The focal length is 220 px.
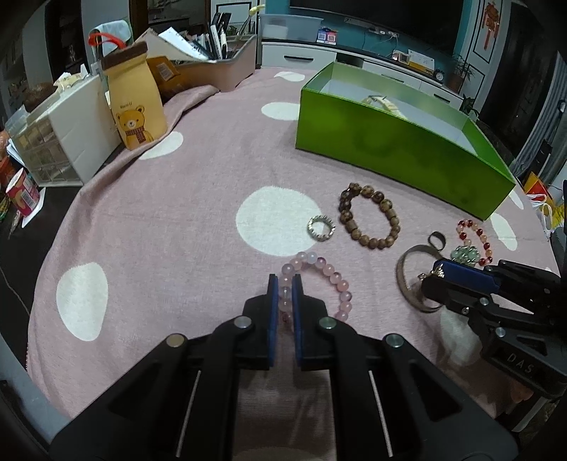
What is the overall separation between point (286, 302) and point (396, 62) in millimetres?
2145

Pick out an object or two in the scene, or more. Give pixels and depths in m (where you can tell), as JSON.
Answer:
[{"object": "pink dotted cloth", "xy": [177, 220], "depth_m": 0.169}, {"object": "pink bead bracelet", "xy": [335, 278]}, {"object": "bear pouch", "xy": [134, 106], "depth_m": 0.187}]

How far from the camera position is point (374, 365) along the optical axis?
0.209 ft

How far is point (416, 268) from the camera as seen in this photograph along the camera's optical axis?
15.7 cm

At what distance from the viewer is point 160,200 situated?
18.0cm

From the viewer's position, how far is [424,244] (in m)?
0.17

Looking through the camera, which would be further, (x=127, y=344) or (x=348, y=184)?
(x=348, y=184)

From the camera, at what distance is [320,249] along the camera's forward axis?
6.44 inches

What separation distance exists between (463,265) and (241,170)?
21.5cm

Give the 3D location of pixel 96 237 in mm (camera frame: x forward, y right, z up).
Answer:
(148, -176, -12)

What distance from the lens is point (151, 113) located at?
0.21m

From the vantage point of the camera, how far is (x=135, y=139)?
0.22m

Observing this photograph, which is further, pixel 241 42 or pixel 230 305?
pixel 241 42

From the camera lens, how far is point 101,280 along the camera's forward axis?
126 millimetres

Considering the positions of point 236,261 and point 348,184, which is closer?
point 236,261

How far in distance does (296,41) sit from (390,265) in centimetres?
183.4

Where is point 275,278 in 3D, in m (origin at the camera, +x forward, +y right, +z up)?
(0.117, -0.004, -0.029)

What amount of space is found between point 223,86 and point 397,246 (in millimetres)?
385
